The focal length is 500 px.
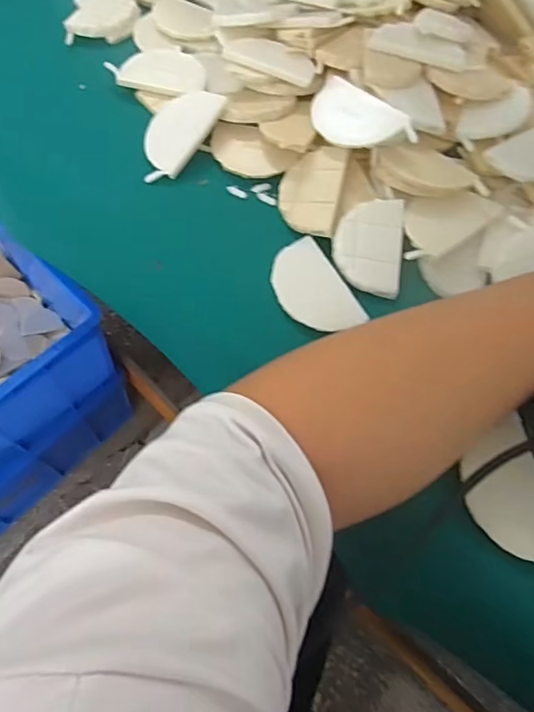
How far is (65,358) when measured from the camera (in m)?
0.64

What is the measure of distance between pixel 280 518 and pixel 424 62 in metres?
0.34

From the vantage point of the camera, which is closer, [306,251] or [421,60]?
[306,251]

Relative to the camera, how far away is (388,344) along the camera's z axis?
24.9 cm

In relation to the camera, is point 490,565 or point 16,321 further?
point 16,321

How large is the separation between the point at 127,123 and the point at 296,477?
291mm

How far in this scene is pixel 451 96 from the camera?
1.178ft

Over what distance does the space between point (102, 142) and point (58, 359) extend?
0.35 metres

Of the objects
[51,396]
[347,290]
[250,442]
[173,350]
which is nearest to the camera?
[250,442]

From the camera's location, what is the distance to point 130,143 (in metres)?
0.35

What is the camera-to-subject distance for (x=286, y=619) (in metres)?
0.20

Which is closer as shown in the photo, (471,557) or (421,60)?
(471,557)

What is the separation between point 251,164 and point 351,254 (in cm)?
10.1

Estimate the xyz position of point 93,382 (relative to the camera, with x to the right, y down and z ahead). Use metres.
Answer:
(-0.283, 0.042, 0.786)

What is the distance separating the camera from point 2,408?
61.4 cm

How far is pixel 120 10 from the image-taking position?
1.299 ft

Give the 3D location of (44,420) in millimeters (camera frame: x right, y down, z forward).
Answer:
(-346, 98, 746)

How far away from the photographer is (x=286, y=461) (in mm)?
219

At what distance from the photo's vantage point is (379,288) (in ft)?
1.07

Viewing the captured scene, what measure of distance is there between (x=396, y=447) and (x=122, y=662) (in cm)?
15.8

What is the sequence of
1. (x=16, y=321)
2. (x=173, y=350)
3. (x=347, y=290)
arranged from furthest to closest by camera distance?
1. (x=16, y=321)
2. (x=173, y=350)
3. (x=347, y=290)

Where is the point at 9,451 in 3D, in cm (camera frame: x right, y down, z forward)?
(-39.6, 14.5, 73.5)

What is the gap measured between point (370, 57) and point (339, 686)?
94.1cm
